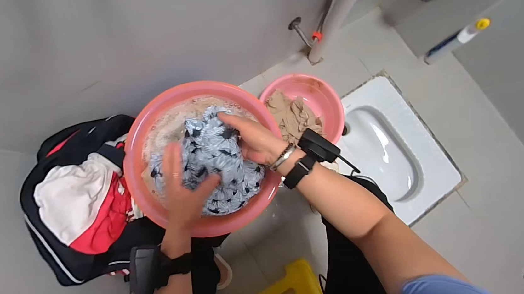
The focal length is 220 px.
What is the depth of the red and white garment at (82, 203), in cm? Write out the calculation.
Endpoints: (68, 165), (100, 253)
Physical span ≈ 19.0 cm
Span in pixels = √((100 - 68)² + (253 - 165)²) = 94 px
Distance from the camera = focal length · physical span / span in pixels = 220 · 19.0 / 94 = 44.5 cm
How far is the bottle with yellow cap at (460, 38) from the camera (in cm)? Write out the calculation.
Endpoints: (423, 60), (490, 19)
Physical span ≈ 28.4 cm
Span in pixels = √((490 - 423)² + (60 - 19)²) = 79 px
Distance from the camera = focal length · physical span / span in pixels = 220 · 28.4 / 79 = 79.1 cm
